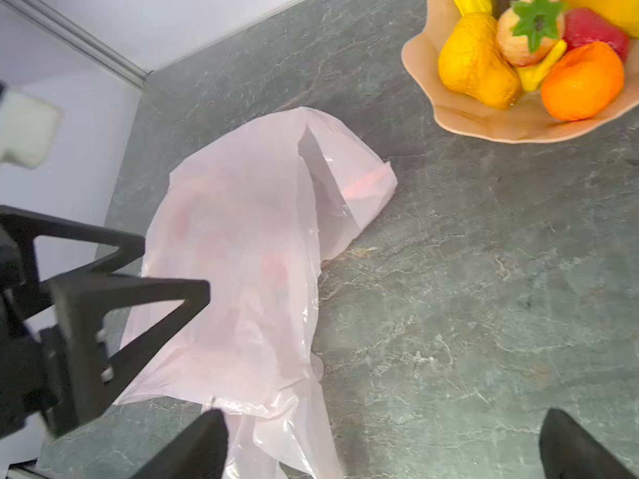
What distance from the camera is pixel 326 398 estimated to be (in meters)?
0.370

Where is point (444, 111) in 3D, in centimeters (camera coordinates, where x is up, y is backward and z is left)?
(11.1, -31.4, -11.7)

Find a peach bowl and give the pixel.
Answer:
(491,128)

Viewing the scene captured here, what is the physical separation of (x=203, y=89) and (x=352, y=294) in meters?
0.499

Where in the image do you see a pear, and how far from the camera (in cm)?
(473, 64), 29.0 cm

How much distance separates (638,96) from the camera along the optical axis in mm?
226

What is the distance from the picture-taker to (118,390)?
0.613 feet

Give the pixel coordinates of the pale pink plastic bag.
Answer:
(243, 251)

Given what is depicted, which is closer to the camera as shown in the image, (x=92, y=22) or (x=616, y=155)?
(x=616, y=155)

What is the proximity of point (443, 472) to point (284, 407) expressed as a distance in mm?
144

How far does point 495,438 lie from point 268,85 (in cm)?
53.7

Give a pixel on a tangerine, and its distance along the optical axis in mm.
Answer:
(582, 82), 235 mm

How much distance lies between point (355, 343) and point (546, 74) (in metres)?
0.295

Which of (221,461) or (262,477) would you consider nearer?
(221,461)

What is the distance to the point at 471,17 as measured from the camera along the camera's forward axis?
0.962 ft

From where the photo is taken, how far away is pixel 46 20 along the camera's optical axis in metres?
0.743

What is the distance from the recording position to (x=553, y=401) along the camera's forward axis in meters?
0.252

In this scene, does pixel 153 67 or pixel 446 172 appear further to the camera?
pixel 153 67

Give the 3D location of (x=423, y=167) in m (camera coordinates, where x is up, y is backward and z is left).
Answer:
(0.074, -0.374, -0.116)

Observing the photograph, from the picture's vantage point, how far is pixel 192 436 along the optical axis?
89 millimetres

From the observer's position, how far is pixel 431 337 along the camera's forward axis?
1.056 ft
